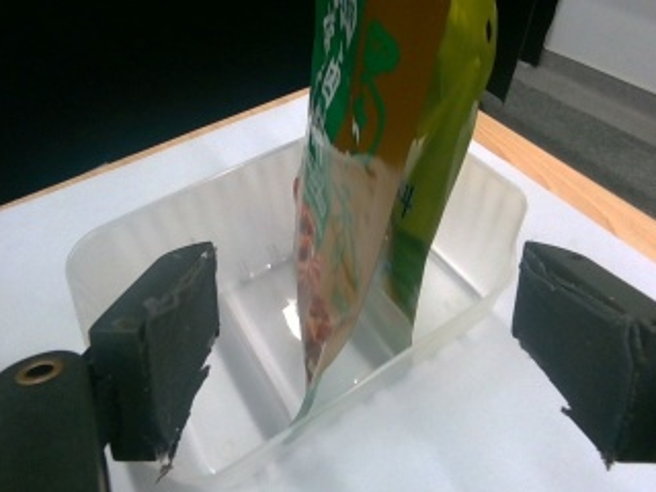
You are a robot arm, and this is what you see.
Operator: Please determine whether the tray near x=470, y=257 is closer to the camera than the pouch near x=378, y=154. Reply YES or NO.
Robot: NO
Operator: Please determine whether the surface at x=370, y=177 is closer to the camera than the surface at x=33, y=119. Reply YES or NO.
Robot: YES
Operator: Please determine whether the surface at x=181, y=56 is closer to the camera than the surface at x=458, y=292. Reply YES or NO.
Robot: NO
